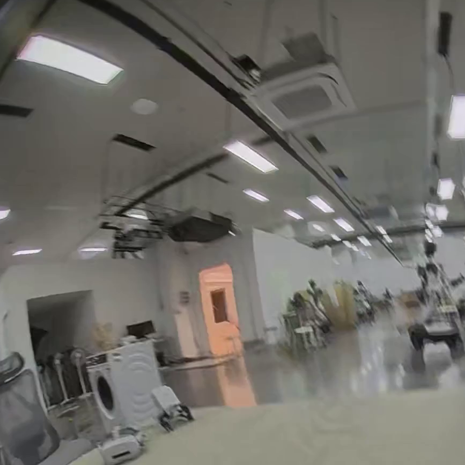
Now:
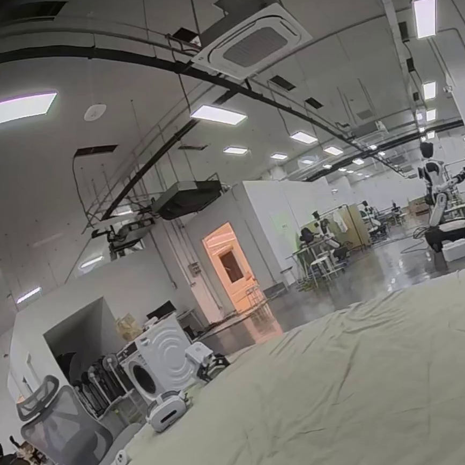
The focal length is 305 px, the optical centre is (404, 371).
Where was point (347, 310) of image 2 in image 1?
[320, 403]
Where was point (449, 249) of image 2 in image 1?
[429, 352]
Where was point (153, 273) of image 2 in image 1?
[145, 286]
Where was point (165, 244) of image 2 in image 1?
[164, 263]
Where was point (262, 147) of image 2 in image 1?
[280, 201]
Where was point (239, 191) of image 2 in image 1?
[247, 237]
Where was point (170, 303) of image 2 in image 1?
[152, 323]
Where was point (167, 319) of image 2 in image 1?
[144, 342]
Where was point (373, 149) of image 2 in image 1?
[381, 233]
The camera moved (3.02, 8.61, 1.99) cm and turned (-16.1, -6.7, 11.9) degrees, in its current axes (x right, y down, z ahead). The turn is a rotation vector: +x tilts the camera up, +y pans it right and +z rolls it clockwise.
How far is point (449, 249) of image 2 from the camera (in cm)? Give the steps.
In image 1: (429, 352)
Lens distortion: too large to triangulate
Depth by eye: about 338.0 cm
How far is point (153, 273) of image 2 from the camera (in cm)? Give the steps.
In image 1: (145, 286)
Lens distortion: too large to triangulate
Depth by eye: about 572.0 cm
